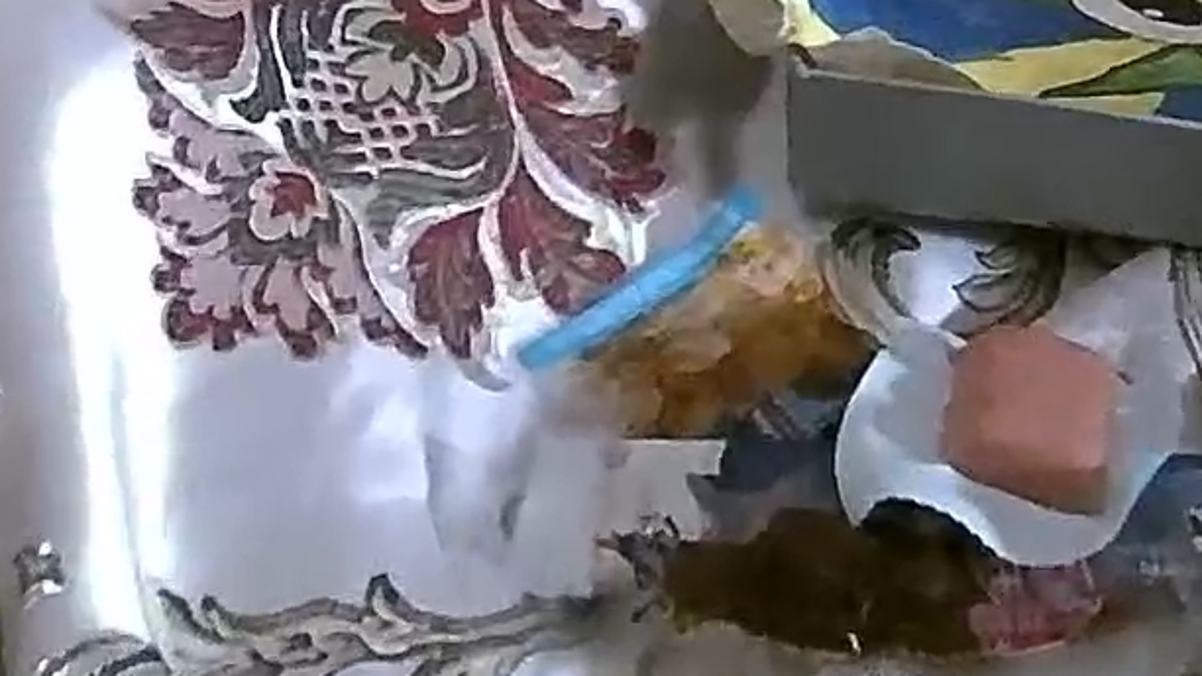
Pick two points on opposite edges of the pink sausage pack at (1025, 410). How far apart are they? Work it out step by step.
Actual size ≈ 3.5 cm
Endpoints: (947, 385), (1117, 441)
Size in the image = √((1117 − 947)² + (441 − 385)²) = 179 px
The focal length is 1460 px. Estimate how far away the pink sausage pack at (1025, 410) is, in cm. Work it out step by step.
Distance from the camera = focal length × actual size / size in the image = 1460 × 3.5 / 179 = 28.5 cm
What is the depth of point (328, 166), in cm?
31.0
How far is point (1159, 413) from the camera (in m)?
0.287
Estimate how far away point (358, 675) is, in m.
0.248
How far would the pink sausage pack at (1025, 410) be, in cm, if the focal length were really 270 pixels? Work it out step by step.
Distance from the camera = focal length × actual size / size in the image = 270 × 3.5 / 179 = 5.3 cm
